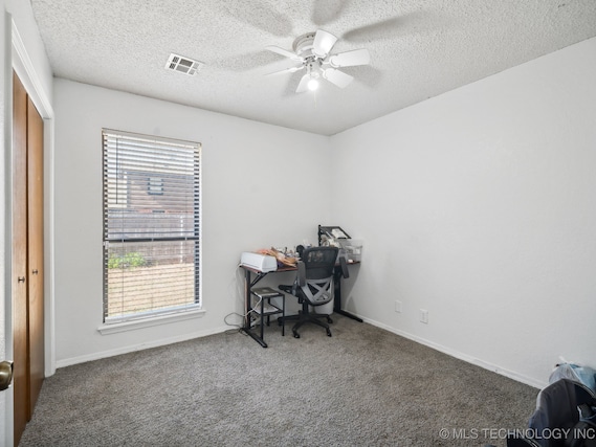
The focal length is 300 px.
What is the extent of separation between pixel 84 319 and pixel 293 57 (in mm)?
2899

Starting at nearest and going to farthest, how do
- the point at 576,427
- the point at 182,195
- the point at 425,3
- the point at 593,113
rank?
the point at 576,427 < the point at 425,3 < the point at 593,113 < the point at 182,195

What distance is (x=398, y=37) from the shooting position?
2.09 m

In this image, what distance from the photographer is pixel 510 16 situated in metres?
1.87

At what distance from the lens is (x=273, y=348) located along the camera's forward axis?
9.99 feet

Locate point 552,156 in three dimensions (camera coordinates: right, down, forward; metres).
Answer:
(1.92, -0.51, 2.27)

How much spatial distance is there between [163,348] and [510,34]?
3.93 m

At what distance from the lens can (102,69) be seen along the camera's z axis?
8.12ft

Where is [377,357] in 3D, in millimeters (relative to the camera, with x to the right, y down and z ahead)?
(760, 1281, 2854)

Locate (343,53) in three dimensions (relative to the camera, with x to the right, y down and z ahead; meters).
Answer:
(0.30, -1.13, 1.99)

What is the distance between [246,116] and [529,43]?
106 inches

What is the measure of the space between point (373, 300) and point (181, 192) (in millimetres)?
2646

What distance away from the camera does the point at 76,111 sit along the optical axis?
2.68 metres

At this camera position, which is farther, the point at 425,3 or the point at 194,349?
the point at 194,349

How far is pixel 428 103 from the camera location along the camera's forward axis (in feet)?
10.2

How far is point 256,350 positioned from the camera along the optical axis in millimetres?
2991

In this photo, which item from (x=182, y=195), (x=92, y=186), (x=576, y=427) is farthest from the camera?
(x=182, y=195)

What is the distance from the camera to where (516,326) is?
8.16 feet

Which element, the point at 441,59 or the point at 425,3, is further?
the point at 441,59

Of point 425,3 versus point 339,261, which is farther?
point 339,261

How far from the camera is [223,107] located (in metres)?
3.30

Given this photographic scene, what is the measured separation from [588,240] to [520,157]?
2.53 ft

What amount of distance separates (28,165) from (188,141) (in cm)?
154
